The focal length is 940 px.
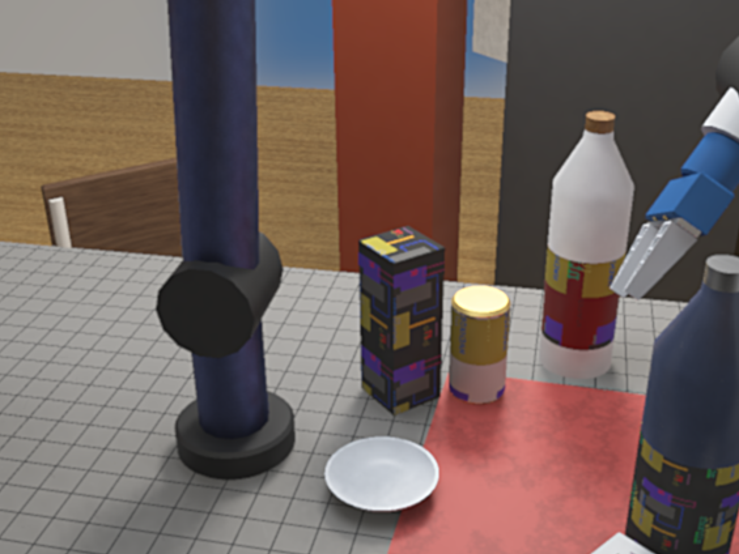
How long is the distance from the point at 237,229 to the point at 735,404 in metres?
0.450

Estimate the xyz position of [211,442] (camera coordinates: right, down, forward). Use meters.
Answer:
(-0.162, 0.169, 0.965)

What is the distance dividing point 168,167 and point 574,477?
52.93 inches

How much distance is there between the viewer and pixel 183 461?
0.980 meters

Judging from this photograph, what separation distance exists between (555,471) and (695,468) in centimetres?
25.1

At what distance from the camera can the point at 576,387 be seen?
1104 mm

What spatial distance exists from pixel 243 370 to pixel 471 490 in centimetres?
25.8

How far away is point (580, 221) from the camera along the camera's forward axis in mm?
1033

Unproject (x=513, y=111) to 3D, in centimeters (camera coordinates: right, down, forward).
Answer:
(41.8, -48.1, 274.0)

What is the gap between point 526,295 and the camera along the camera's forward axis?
1308 millimetres

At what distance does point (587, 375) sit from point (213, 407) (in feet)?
1.477

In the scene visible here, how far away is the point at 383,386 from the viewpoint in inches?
41.62

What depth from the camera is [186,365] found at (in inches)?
45.68

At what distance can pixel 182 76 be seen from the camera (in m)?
0.800

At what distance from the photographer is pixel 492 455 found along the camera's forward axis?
0.993 metres

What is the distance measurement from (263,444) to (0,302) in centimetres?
54.9

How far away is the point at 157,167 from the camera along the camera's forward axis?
2039 millimetres

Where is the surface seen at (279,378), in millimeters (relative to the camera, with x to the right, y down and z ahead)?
(-108, 122, 1132)
